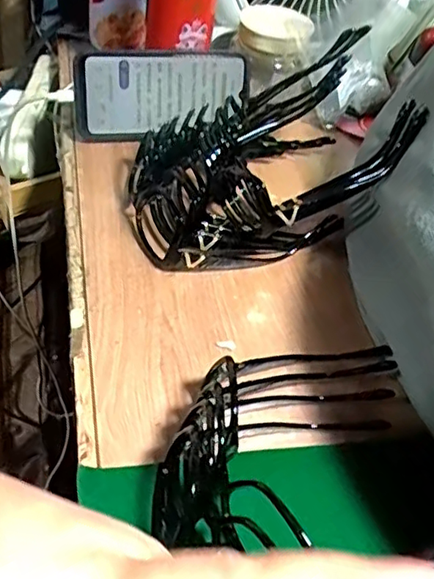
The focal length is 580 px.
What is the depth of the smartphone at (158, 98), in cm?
54.3
